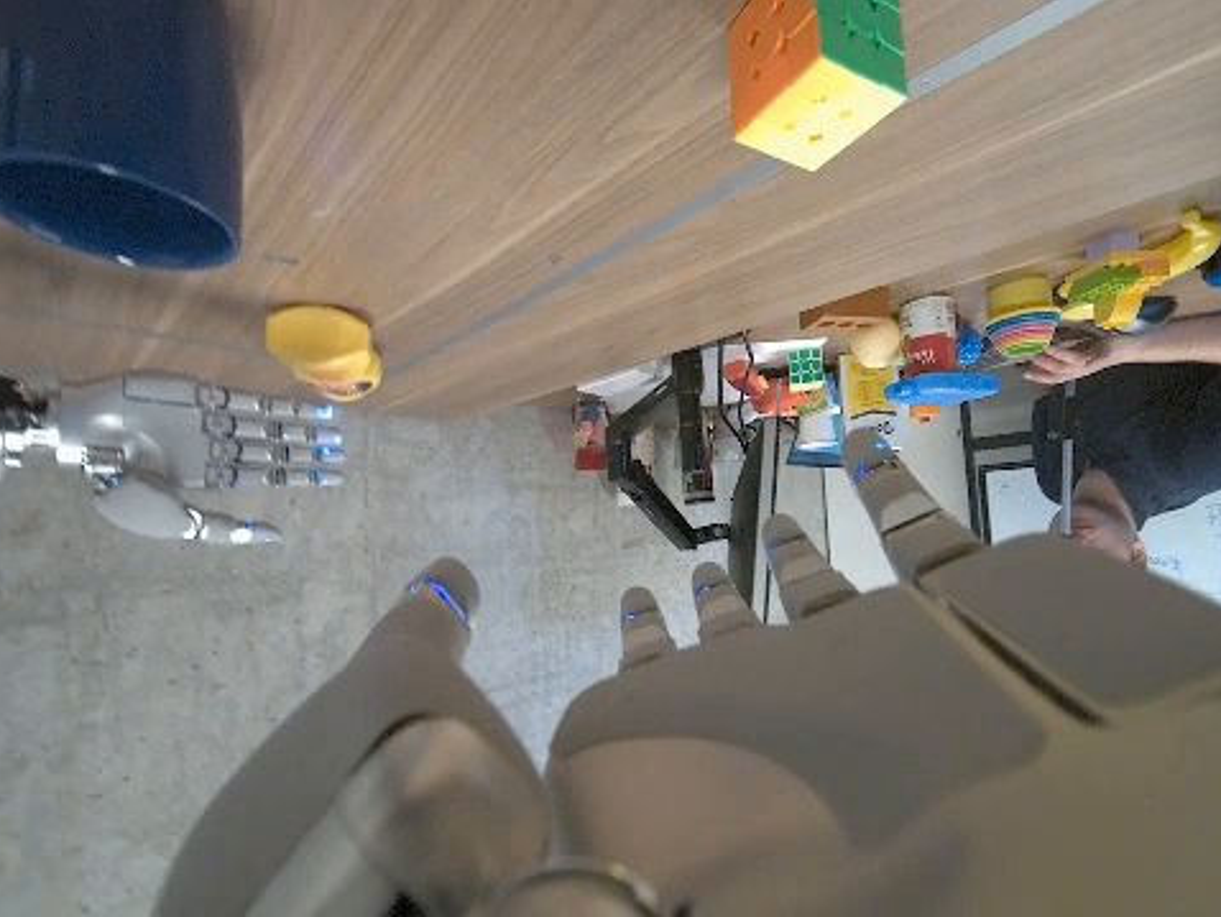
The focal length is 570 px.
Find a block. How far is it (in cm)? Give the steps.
Pixel: (821, 70)
Opposite edges: (731, 84), (905, 84)
Size in the image = 905 - 731 = 174 px
Real size: about 7.6 cm
Distance = focal length * real size / size in the image = 570 * 7.6 / 174 = 24.9 cm
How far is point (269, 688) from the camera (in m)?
0.92
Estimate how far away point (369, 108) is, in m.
0.32
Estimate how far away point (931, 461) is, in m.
2.02
